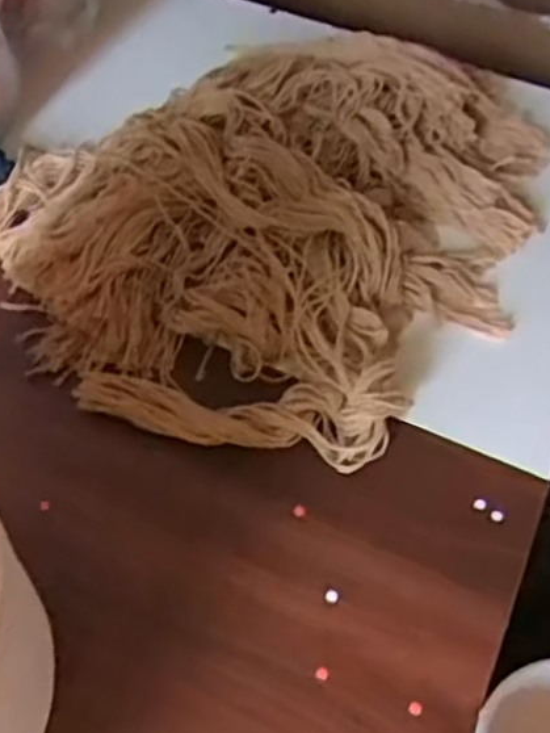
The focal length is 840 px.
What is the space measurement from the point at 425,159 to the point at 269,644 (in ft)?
1.05

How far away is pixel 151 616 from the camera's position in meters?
0.39

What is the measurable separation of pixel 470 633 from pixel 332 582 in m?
0.07

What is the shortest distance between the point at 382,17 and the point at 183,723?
3.031 feet

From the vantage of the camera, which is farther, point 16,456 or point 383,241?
point 383,241

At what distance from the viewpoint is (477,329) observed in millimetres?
507

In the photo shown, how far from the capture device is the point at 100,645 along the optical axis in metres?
0.38

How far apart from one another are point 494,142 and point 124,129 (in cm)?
26.7

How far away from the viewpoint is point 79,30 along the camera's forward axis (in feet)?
2.11

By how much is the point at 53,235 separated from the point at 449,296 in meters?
0.24

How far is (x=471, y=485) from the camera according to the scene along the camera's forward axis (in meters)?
0.44

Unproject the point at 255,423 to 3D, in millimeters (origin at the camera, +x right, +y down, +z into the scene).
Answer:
(-11, 30, 442)

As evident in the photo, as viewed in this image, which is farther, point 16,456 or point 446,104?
point 446,104

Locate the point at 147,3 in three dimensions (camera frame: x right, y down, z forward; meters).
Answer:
(-0.125, -0.356, 0.805)

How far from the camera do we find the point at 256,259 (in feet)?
1.57

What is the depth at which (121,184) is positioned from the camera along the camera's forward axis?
50.0 cm

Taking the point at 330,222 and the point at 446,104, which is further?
the point at 446,104

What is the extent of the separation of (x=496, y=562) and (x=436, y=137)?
0.966 feet

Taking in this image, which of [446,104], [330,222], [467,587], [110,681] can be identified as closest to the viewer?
[110,681]

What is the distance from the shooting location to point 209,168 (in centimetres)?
50.7

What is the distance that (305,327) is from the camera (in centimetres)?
46.5

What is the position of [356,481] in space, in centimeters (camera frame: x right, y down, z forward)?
(4.2, 6.0, 44.1)

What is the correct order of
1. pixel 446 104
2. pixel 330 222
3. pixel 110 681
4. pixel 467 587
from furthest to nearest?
pixel 446 104
pixel 330 222
pixel 467 587
pixel 110 681
